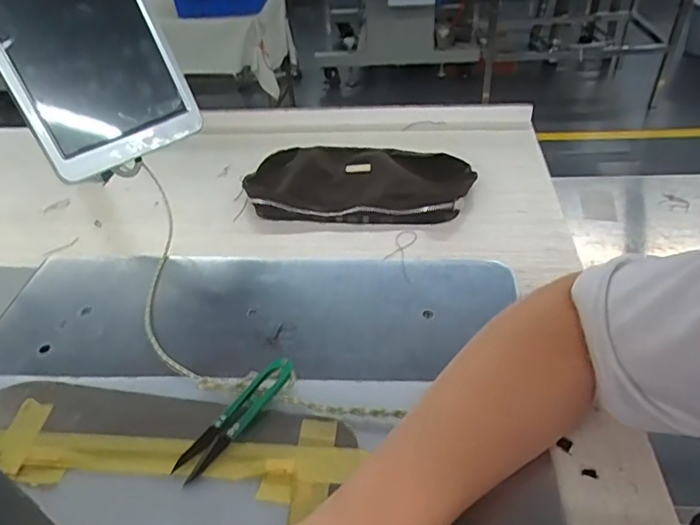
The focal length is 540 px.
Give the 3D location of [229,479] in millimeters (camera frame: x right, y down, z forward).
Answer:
(-79, 141, 355)

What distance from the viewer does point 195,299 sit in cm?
48.7

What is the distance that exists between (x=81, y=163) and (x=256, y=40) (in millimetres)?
1877

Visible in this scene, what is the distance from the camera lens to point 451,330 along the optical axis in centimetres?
43.9

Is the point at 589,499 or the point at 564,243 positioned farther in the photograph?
the point at 564,243

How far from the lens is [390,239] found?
1.834ft

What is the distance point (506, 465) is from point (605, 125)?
2707mm

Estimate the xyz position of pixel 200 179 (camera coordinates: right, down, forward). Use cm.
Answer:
(-18.7, -10.3, 68.1)

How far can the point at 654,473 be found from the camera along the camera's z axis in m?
0.350

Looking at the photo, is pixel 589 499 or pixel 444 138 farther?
pixel 444 138

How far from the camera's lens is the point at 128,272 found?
512 millimetres

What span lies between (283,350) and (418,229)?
0.209m

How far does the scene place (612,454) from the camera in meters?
0.363

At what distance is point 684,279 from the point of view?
0.291 meters

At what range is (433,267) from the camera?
1.672 feet

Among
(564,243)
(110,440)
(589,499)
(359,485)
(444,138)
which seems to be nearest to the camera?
(359,485)

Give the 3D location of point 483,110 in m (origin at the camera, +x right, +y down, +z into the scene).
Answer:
(0.182, -0.208, 0.744)

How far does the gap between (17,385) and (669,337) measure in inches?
17.71

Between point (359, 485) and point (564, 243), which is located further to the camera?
point (564, 243)

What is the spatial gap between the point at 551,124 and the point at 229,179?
220.3 centimetres

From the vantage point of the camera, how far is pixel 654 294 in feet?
0.989

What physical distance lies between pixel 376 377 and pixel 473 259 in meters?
0.169

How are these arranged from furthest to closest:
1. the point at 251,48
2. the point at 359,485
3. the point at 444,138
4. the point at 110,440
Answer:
the point at 251,48 → the point at 444,138 → the point at 110,440 → the point at 359,485
